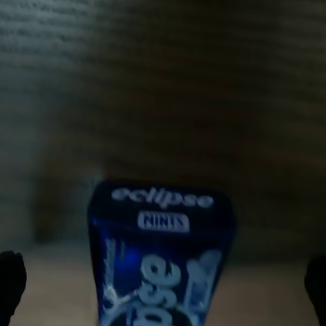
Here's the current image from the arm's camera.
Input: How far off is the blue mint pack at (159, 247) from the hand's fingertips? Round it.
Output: 3 centimeters
